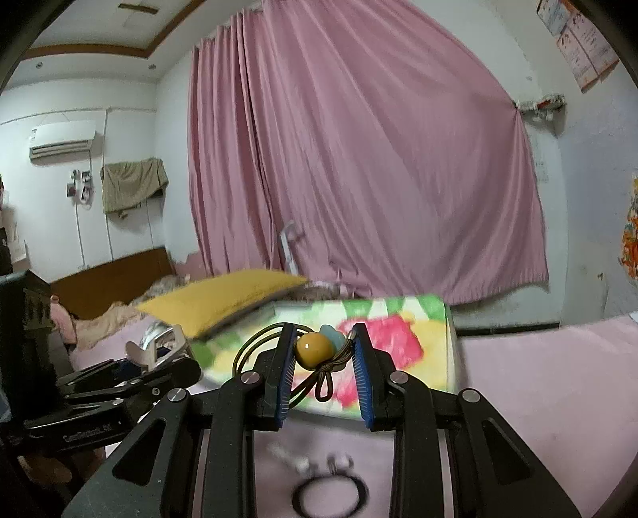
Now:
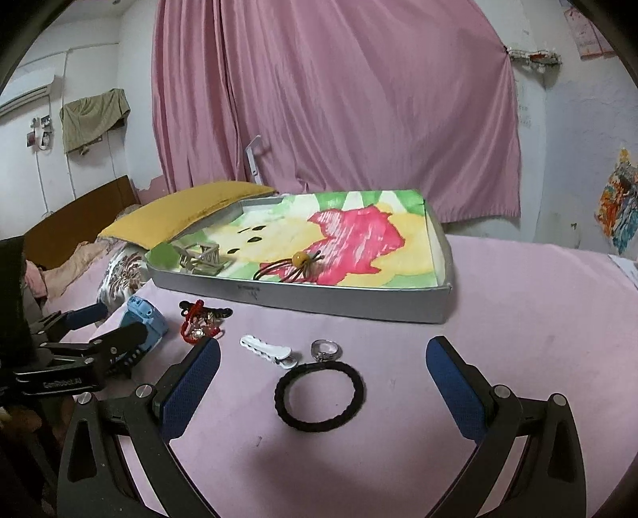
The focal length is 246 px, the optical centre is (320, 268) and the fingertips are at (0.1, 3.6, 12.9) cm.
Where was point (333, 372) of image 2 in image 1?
[343, 481]
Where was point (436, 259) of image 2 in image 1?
[450, 371]
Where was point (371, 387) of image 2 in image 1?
[373, 496]
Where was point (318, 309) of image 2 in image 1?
[338, 423]
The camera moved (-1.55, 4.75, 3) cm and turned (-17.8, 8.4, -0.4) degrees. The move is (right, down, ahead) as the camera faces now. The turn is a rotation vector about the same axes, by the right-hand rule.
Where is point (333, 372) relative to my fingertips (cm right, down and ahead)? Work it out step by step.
Match in image 1: (343, 481)
Lens distortion: too large to triangulate
Depth by eye ≈ 15.6 cm
Right of the camera ≈ 0.9 cm
Down from the camera ≈ 7.1 cm
Offset = (right, down, depth) - fingertips = (0.9, 7.1, 15.6) - (0.1, 3.6, 12.9) = (0.8, 3.5, 2.7) cm
Is that point where the fingertips would close? no
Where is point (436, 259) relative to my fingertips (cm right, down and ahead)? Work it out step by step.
Match in image 1: (450, 371)
Lens distortion: too large to triangulate
Depth by eye ≈ 23.6 cm
Right of the camera ≈ 12.1 cm
Down from the camera ≈ -1.0 cm
Offset = (right, down, depth) - fingertips = (12.1, -1.0, 23.6) - (0.1, 3.6, 12.9) = (12.0, -4.6, 10.7) cm
Is that point where the fingertips would close? no
